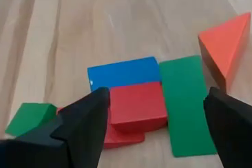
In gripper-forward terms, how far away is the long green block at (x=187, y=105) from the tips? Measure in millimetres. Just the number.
35
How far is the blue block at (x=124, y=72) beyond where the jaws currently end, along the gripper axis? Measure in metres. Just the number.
0.073
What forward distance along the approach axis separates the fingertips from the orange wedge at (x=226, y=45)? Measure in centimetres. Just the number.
4.9
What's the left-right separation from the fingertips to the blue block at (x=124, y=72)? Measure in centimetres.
left: 2.2
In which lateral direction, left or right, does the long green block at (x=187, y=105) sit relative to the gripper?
right
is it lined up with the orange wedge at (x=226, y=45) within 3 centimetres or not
no
